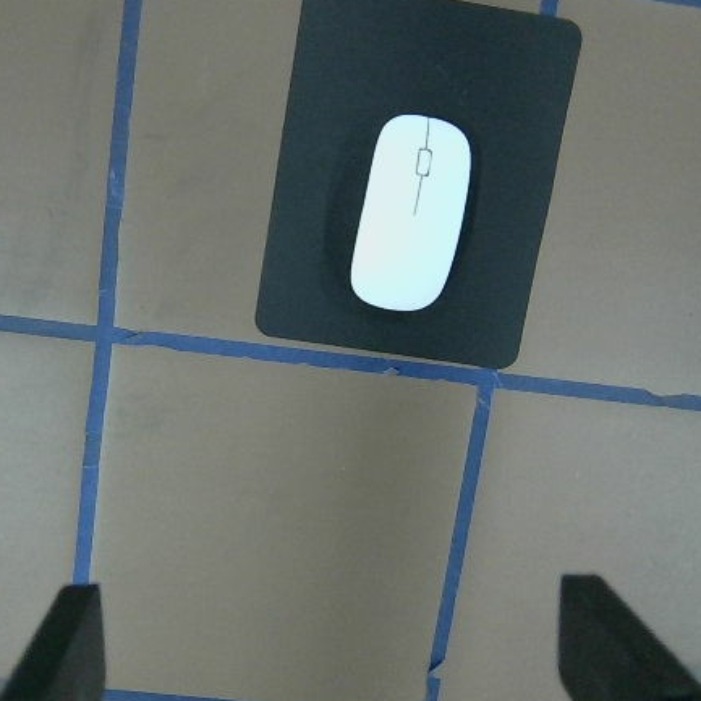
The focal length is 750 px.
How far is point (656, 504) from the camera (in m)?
0.489
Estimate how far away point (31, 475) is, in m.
0.470
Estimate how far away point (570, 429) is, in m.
0.479
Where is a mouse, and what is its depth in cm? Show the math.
Location: (413, 212)
Edge pixels: (392, 310), (432, 119)
Span in the image = sqrt((432 - 392)^2 + (310 - 119)^2) = 195 px
Actual span ≈ 11.3 cm
Depth = focal length * actual span / span in the image = 750 * 11.3 / 195 = 43.5 cm
